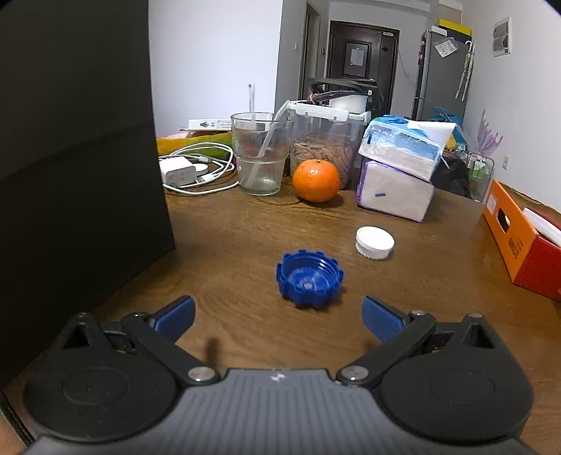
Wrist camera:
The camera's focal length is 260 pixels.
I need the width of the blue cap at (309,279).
~5.4 cm
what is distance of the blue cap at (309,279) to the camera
~21.8 cm
